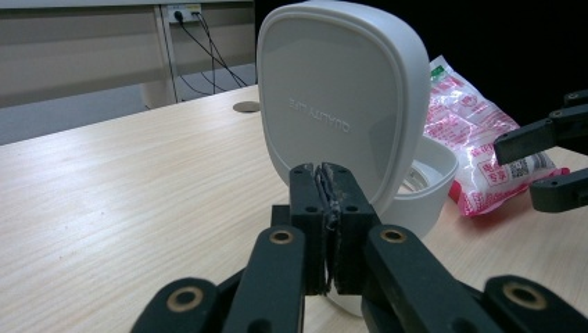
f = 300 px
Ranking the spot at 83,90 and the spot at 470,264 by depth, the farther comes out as the spot at 83,90.
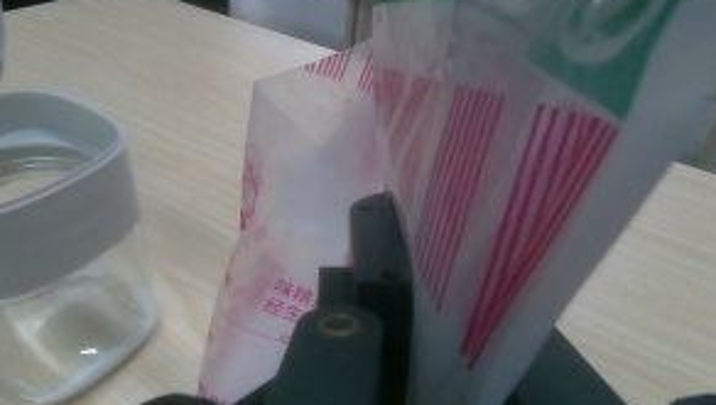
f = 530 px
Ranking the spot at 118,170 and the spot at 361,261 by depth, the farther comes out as the spot at 118,170.
